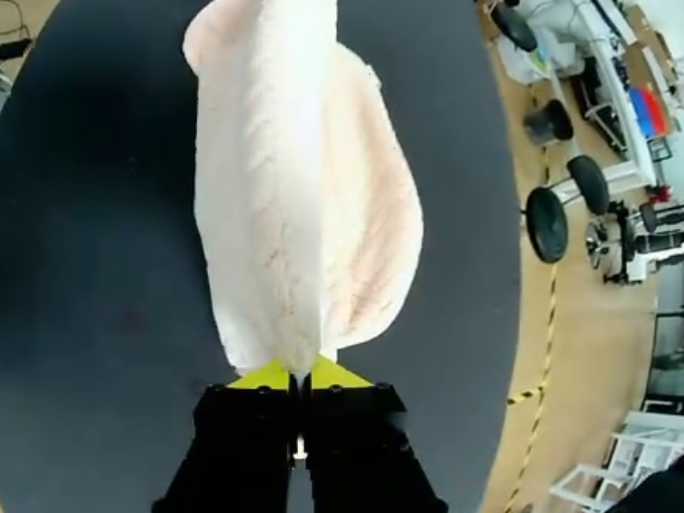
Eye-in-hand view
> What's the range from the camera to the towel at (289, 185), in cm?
That's 11.8 cm.
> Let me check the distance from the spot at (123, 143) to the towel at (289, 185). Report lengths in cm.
roughly 23.9 cm
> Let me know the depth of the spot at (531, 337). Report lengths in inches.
It's about 56.2 in away.
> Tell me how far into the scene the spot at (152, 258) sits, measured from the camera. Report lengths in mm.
The depth is 250 mm.
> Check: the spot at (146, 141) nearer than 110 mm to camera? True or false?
False.
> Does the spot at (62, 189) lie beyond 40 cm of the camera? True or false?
False.
